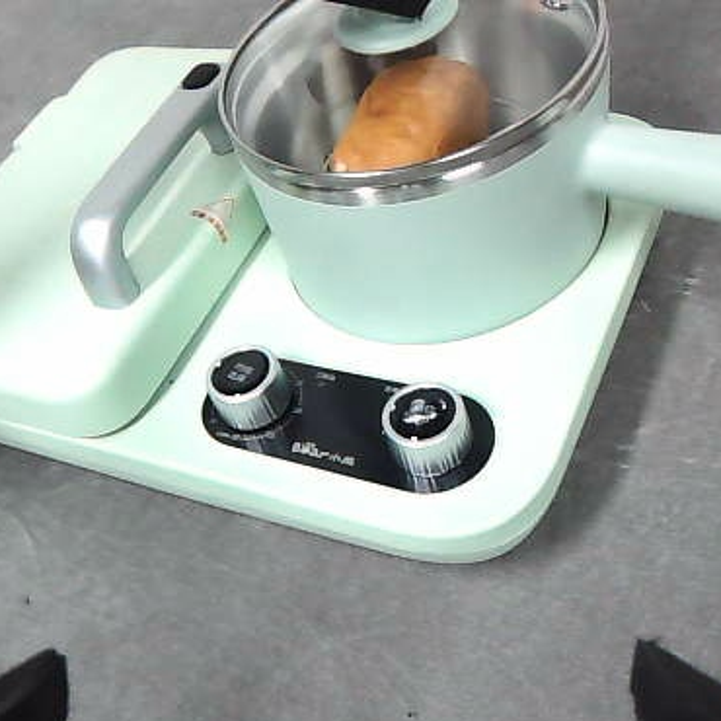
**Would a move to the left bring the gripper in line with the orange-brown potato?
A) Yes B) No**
B

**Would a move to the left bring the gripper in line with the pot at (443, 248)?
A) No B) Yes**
A

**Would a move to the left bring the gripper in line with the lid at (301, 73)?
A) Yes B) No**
A

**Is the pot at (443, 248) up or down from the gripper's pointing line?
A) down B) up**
B

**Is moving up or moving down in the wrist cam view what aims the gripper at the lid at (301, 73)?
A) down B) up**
B

